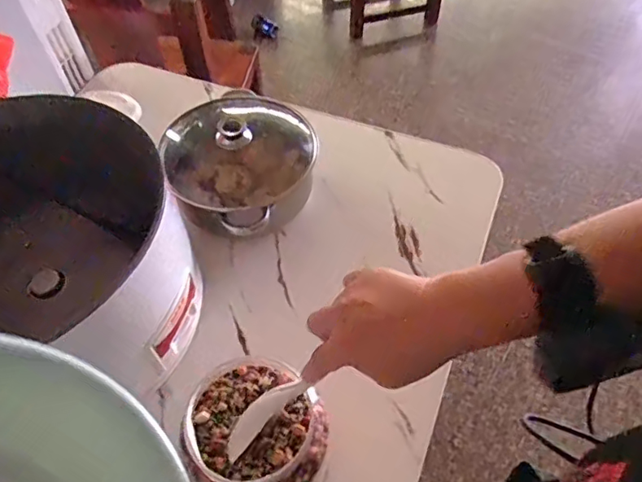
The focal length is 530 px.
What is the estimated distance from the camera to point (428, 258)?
0.787 meters

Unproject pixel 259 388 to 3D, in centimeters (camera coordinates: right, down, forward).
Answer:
(-5.9, 14.3, 51.3)

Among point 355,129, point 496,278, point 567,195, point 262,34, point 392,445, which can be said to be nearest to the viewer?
point 496,278

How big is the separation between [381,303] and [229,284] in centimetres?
39.9

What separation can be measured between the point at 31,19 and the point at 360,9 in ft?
6.116

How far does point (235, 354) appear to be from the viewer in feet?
2.295

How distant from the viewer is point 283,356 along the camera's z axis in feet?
2.301

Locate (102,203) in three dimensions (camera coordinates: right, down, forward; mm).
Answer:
(-280, -48, 680)

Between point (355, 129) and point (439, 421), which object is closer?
point (355, 129)

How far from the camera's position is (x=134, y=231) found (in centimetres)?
69.0

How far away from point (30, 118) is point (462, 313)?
1.870ft

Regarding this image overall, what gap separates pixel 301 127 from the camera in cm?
83.2

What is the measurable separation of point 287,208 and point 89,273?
11.57 inches

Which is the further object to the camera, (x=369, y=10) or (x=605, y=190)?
(x=369, y=10)

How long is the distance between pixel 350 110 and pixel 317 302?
170.1 cm

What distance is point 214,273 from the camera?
0.751 m

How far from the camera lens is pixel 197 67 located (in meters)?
1.249

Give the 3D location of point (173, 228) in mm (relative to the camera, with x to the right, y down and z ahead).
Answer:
(-183, -16, 659)

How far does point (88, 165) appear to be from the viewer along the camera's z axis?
666mm

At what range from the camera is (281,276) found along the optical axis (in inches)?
29.92

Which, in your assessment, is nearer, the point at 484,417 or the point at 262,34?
the point at 484,417

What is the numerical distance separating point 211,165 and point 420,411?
48.3 centimetres

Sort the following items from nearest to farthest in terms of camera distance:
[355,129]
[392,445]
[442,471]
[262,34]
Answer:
[392,445]
[355,129]
[442,471]
[262,34]
